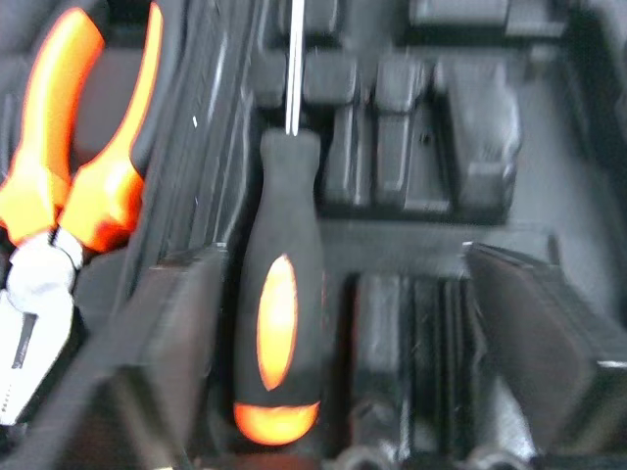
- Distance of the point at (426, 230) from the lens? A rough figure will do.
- Looks like 12 cm.
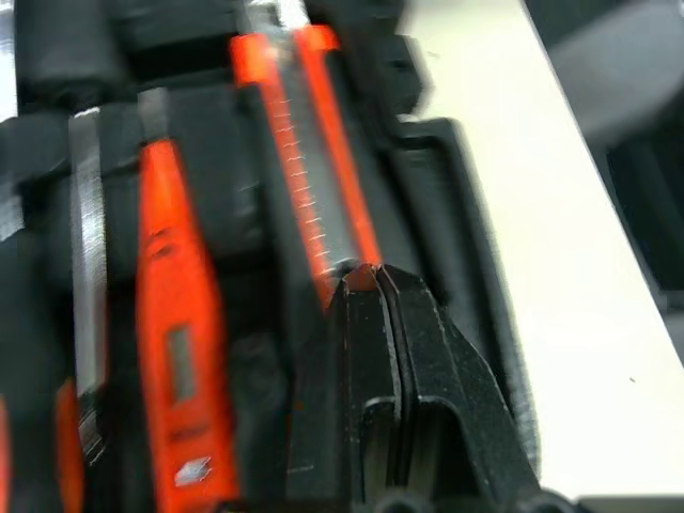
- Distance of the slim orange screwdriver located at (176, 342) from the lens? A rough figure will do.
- Looks like 10 cm.
